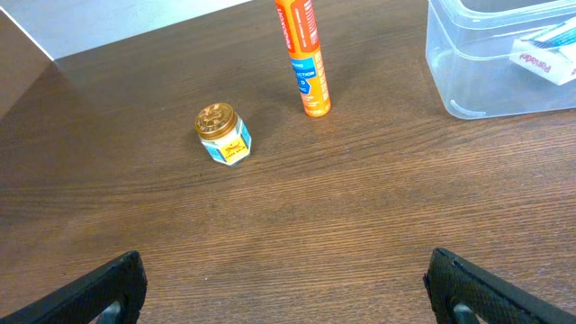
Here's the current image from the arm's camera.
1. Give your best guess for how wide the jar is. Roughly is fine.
Probably around 4 cm.
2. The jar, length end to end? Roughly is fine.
I'd put the jar at 6 cm.
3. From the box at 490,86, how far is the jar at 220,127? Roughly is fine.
Roughly 22 cm.
